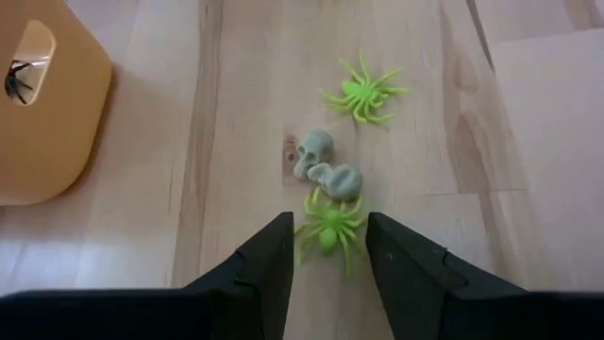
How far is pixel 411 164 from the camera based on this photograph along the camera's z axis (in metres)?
0.115

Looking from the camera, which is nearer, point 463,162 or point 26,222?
point 463,162

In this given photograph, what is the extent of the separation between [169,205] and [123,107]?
6.1 centimetres

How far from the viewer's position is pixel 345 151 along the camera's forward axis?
12.1cm

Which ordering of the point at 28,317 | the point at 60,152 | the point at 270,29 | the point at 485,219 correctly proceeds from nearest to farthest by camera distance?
1. the point at 28,317
2. the point at 485,219
3. the point at 60,152
4. the point at 270,29

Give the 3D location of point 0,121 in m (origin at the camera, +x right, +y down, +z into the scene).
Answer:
(-0.101, -0.017, 0.100)

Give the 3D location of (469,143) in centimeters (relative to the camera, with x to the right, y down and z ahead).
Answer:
(6.2, -1.1, 11.4)

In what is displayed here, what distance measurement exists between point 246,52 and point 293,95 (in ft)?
0.118

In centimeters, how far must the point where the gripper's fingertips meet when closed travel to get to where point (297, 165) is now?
2.8

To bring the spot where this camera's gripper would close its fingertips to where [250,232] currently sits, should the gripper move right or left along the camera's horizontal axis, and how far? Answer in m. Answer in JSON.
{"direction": "left", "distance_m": 0.031}

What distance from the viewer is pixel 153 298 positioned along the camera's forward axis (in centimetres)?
3.4

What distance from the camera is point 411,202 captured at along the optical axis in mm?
110

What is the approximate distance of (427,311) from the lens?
6.7 cm

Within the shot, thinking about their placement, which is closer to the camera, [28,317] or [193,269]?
[28,317]

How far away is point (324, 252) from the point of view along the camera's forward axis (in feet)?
0.361

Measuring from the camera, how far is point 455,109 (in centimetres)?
11.9

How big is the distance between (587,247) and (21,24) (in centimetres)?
20.3

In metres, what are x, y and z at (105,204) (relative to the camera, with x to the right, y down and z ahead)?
(-0.088, 0.014, 0.134)

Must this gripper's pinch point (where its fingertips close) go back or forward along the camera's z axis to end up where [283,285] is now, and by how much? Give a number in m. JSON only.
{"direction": "back", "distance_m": 0.029}

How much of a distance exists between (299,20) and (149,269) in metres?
0.130

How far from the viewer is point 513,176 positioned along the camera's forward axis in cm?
10.7

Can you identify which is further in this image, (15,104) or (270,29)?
(270,29)

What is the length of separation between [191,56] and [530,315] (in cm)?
16.3

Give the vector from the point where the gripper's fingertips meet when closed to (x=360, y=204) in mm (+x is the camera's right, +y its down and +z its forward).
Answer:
(11, -7, 4)

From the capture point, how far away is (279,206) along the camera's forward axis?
0.119 metres

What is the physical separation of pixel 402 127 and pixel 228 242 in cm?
8.1

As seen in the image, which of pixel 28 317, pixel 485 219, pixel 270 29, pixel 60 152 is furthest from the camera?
pixel 270 29
